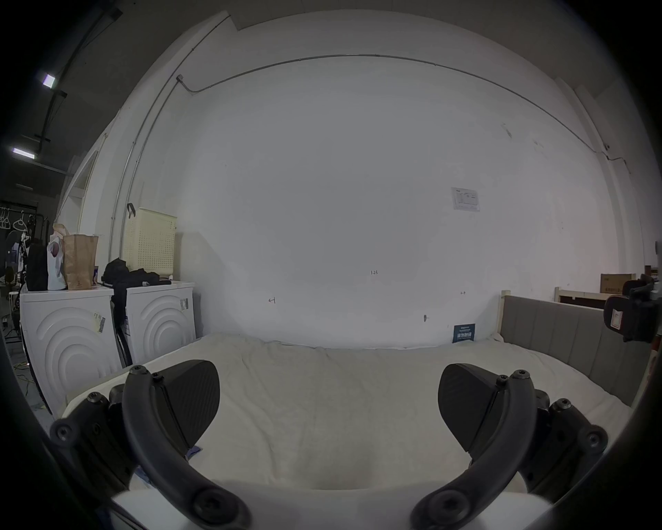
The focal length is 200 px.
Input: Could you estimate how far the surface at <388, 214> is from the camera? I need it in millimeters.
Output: 1165 millimeters
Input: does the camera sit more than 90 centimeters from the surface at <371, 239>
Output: yep
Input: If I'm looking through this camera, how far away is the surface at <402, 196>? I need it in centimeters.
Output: 116 centimeters
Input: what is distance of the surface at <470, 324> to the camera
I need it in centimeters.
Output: 108 centimeters
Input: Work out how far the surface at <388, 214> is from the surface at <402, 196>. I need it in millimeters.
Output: 164 millimeters
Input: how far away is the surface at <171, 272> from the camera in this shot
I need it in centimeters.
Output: 117 centimeters
